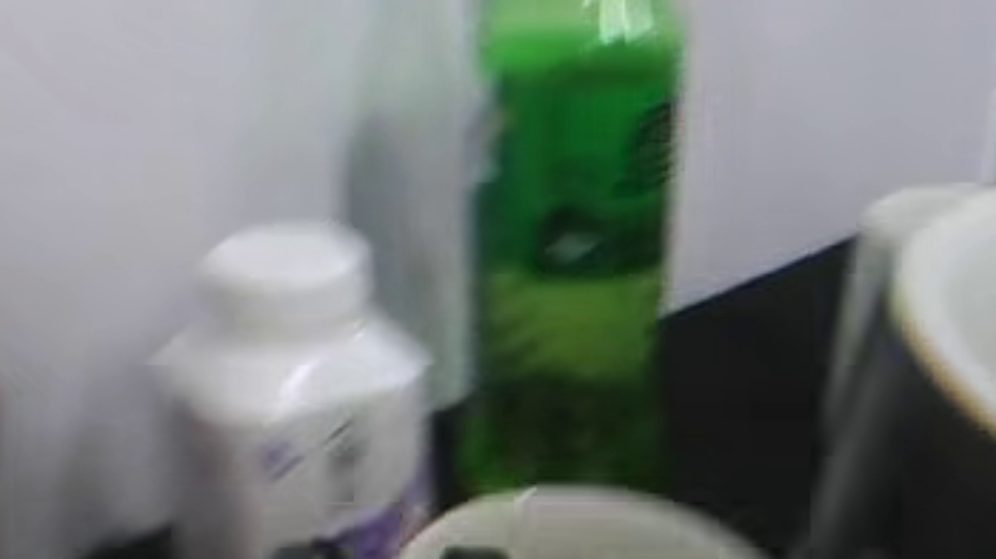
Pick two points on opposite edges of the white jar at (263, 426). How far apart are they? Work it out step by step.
Real span ≈ 6.5 cm
Endpoints: (166, 426), (426, 426)
Apparent span = 426 - 166 = 260 px
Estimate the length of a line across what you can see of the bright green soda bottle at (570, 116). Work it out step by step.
Real span ≈ 5.2 cm
Endpoints: (489, 113), (675, 120)
Apparent span = sqrt((675 - 489)^2 + (120 - 113)^2) = 186 px
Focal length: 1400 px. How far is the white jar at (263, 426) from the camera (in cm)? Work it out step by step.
Depth = focal length * real span / apparent span = 1400 * 6.5 / 260 = 35.0 cm
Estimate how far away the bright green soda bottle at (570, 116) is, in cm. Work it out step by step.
Depth = focal length * real span / apparent span = 1400 * 5.2 / 186 = 39.1 cm
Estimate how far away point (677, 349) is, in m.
0.583
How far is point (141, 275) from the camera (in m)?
0.424
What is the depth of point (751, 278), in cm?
66.0
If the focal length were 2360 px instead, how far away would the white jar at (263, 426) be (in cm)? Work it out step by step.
Depth = focal length * real span / apparent span = 2360 * 6.5 / 260 = 59.0 cm
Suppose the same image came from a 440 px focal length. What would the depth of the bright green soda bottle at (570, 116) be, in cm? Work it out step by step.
Depth = focal length * real span / apparent span = 440 * 5.2 / 186 = 12.3 cm
